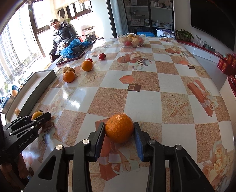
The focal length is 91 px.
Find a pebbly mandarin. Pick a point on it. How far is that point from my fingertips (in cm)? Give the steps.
Where the fingertips would meet: pixel (119, 125), depth: about 12.9 cm
Pebbly mandarin: pixel (119, 128), depth: about 9.8 cm
Ahead = object depth - fingertip depth = 9.8 - 12.9 = -3.1 cm
Right of the fingertips: about -0.1 cm
Down from the fingertips: about -0.6 cm
Distance = sqrt(ahead^2 + right^2 + down^2) = sqrt((-3.1)^2 + (-0.1)^2 + (-0.6)^2) = 3.2 cm
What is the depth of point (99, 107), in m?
0.158
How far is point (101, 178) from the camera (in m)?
0.085
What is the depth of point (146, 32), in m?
1.333
